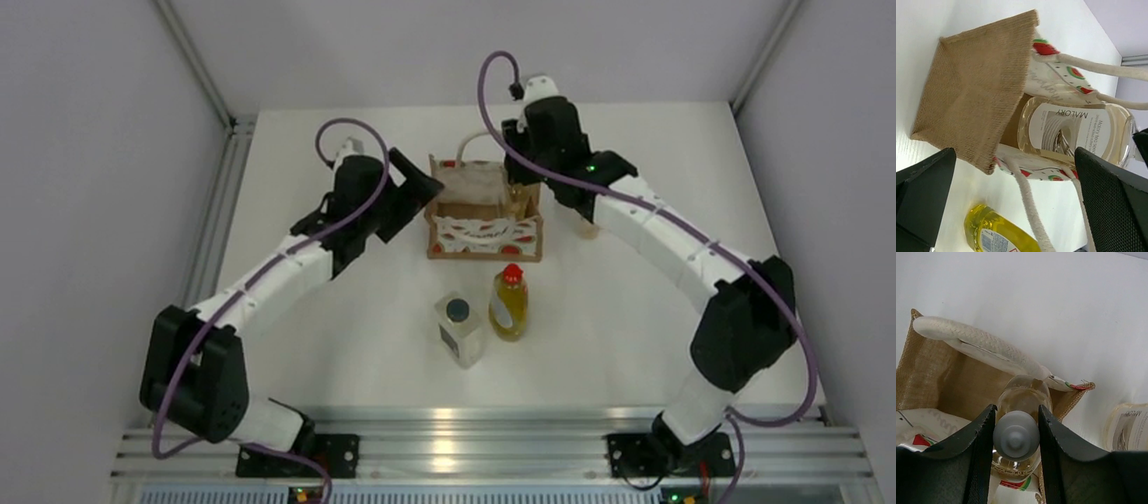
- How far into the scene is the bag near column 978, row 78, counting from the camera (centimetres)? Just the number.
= 20.9
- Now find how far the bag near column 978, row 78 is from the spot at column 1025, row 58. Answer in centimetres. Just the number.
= 5.9
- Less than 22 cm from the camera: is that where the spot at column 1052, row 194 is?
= No
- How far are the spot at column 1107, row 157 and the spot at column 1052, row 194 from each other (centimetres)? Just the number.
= 34.0
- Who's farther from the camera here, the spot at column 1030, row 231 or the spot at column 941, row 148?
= spot at column 1030, row 231
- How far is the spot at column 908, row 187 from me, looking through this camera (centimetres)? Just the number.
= 8.5
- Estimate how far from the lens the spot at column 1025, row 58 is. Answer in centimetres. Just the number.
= 17.4
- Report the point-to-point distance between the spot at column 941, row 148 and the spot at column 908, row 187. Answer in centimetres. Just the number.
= 13.7
